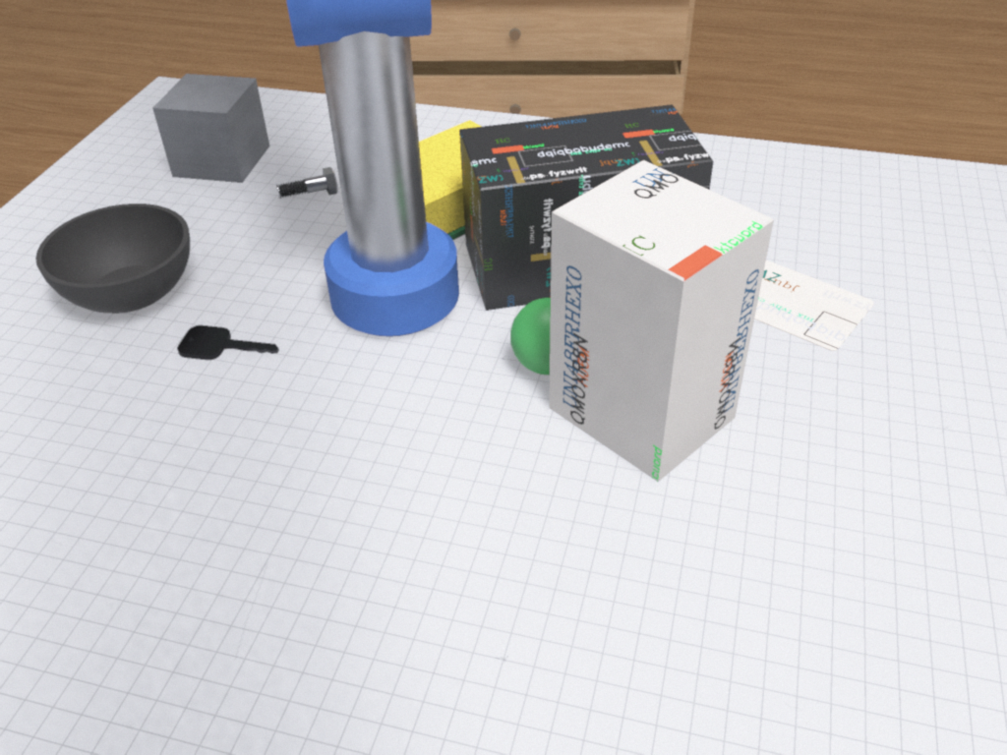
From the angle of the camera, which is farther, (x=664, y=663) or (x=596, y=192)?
(x=596, y=192)

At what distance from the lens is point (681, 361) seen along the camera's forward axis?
0.401 m

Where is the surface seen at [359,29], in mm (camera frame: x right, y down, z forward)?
(-64, -154, 425)

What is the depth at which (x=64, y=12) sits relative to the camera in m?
3.051

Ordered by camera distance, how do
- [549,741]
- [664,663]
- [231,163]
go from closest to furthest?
[549,741]
[664,663]
[231,163]

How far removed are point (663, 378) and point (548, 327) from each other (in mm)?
87

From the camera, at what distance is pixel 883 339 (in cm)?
52.0

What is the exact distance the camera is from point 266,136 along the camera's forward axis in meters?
0.686

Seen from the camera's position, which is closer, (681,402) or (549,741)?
(549,741)

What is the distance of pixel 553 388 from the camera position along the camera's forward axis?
47.3 cm

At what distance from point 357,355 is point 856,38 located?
2681 millimetres

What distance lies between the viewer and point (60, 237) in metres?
0.556

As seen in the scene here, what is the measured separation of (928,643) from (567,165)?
11.22 inches

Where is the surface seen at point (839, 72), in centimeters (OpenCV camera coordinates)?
(91.3, -83.0, 261.1)

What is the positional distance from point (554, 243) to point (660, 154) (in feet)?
0.427

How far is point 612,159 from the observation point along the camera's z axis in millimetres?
510

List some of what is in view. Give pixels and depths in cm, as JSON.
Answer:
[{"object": "card", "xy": [808, 307], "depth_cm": 54.0}, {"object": "bolt", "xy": [311, 185], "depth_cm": 63.2}]

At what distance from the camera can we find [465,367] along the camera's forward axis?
0.511 meters
